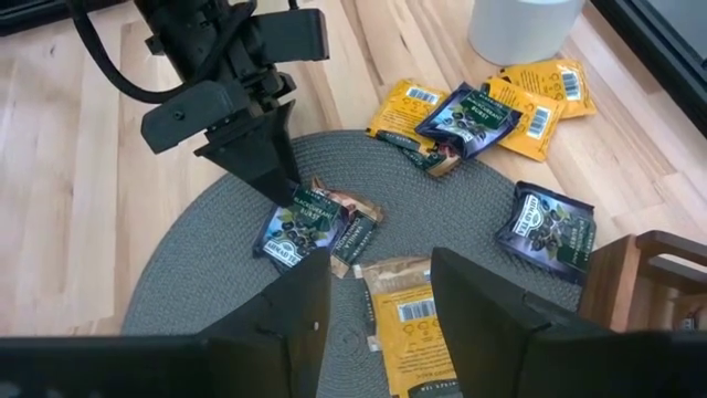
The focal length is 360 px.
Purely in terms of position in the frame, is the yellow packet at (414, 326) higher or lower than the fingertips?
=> Lower.
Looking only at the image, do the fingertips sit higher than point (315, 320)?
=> Yes.
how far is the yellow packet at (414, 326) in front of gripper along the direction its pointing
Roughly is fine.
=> 113 mm.
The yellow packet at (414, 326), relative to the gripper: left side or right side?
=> Right.
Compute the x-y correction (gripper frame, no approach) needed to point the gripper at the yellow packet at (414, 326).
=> 36 mm to the right / 119 mm down.
